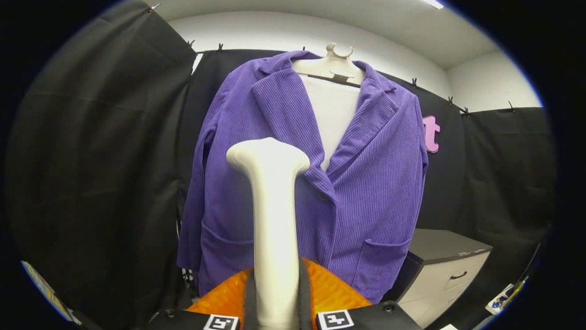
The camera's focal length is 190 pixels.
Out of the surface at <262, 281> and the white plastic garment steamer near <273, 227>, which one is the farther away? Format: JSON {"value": "white plastic garment steamer near <273, 227>"}
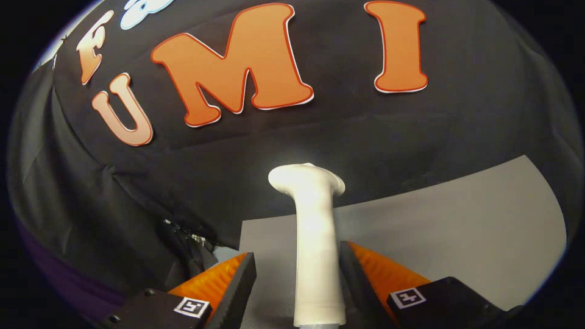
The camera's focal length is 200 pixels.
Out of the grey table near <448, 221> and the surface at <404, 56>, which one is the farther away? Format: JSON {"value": "surface at <404, 56>"}
